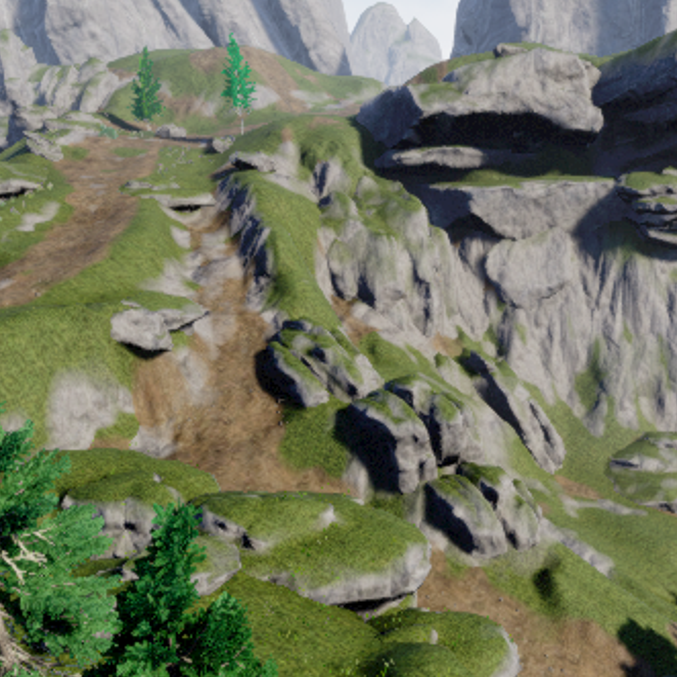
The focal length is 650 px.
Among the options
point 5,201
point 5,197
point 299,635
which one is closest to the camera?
point 299,635

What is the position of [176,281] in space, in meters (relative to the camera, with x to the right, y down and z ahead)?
(-11.76, -4.21, 52.30)

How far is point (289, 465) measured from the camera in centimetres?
4007

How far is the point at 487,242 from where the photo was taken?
2764 inches

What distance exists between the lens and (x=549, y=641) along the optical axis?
31592 millimetres

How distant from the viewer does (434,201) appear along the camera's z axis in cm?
7306

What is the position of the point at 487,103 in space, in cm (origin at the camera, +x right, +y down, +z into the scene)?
(1573, -2425, 6743)

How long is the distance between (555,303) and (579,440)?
15.1m

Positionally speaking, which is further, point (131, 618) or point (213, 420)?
point (213, 420)

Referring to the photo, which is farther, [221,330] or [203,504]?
[221,330]

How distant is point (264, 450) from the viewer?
40.6 meters

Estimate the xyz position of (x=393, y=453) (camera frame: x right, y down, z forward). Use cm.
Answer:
(338, 672, 3788)

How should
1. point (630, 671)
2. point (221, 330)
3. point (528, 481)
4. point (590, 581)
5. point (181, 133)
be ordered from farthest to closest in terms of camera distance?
point (181, 133) → point (528, 481) → point (221, 330) → point (590, 581) → point (630, 671)

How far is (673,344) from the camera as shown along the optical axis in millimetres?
65571

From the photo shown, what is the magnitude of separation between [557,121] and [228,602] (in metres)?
68.0

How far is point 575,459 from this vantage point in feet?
202

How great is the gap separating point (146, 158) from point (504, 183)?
38.0 metres

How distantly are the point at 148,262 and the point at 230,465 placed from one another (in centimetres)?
1922

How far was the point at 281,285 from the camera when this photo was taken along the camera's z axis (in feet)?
171

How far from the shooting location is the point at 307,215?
64.2 meters

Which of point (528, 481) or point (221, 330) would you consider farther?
point (528, 481)

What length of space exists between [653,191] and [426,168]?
79.4 feet

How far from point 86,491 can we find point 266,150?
51.2 meters
